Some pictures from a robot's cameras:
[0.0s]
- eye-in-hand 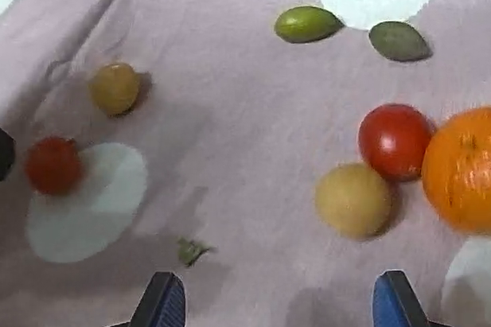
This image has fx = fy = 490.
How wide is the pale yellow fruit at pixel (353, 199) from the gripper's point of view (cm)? Side to side, the width of the pale yellow fruit at pixel (353, 199) is about 2.9 centimetres.
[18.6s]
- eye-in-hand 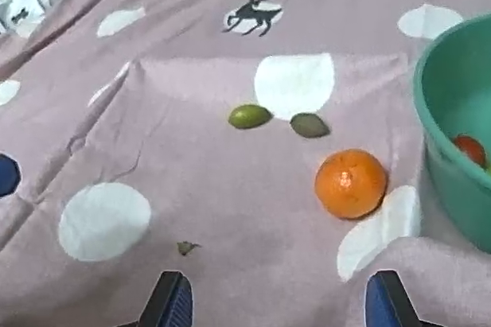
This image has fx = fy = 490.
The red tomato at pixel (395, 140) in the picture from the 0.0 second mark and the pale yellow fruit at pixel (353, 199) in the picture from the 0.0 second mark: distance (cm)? The 3D distance between the red tomato at pixel (395, 140) in the picture from the 0.0 second mark and the pale yellow fruit at pixel (353, 199) in the picture from the 0.0 second mark comes to 2.8 centimetres.
